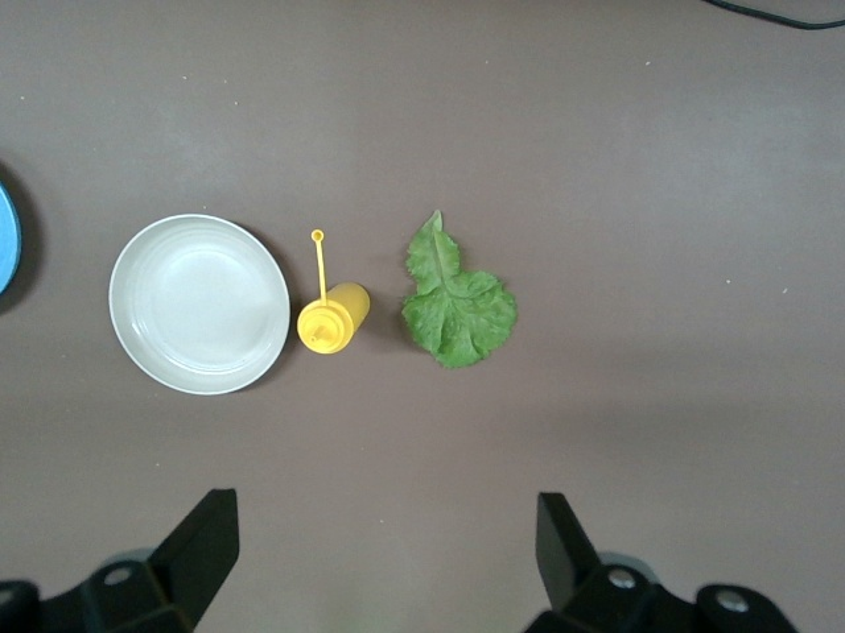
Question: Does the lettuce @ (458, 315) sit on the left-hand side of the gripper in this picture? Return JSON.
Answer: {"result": false}

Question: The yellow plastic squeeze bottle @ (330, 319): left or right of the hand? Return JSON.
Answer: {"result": "left"}

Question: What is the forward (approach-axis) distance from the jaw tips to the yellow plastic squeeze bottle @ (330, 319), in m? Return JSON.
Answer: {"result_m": 0.26}

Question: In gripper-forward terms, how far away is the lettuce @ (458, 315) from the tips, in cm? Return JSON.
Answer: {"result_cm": 40}

